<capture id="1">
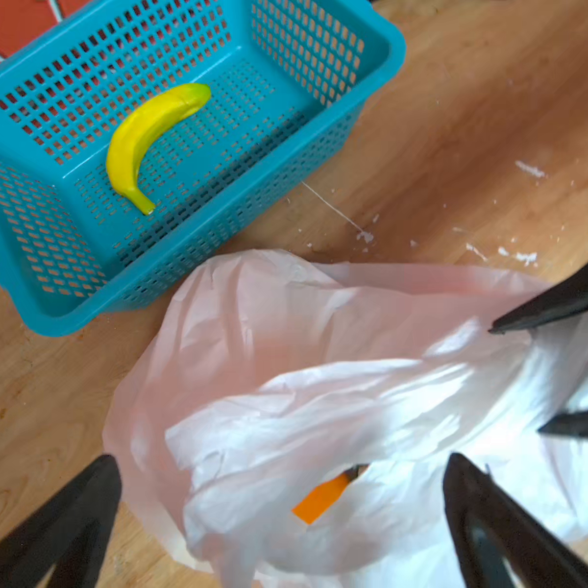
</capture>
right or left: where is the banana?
Left
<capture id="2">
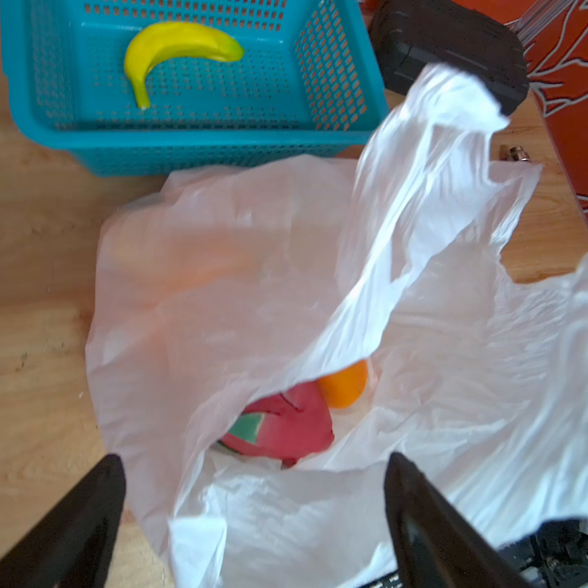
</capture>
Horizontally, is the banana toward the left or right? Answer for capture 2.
Left
